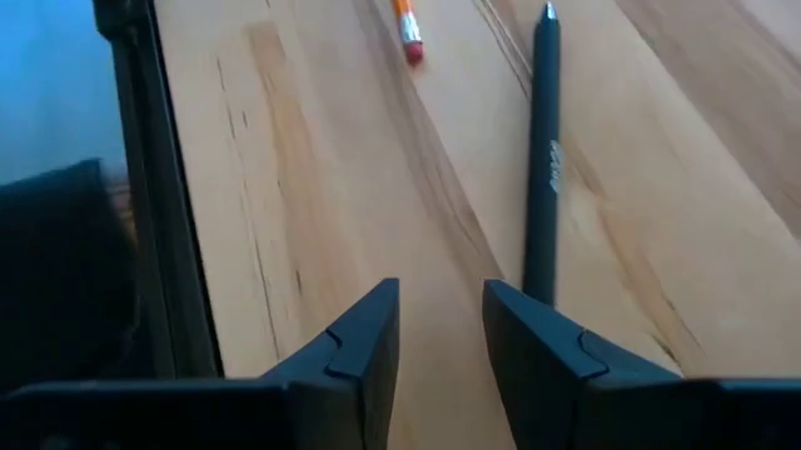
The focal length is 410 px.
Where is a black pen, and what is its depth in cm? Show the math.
Pixel: (543, 138)
Edge pixels: (530, 152), (561, 154)
Size in the image = √((561 - 530)² + (154 - 152)²) = 31 px
Real size ≈ 1.0 cm
Depth = focal length × real size / size in the image = 410 × 1.0 / 31 = 13.2 cm
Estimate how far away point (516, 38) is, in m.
0.159
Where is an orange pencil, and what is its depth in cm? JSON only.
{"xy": [407, 23], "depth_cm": 16.2}
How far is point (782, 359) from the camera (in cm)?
11.3
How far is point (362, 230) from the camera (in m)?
0.140
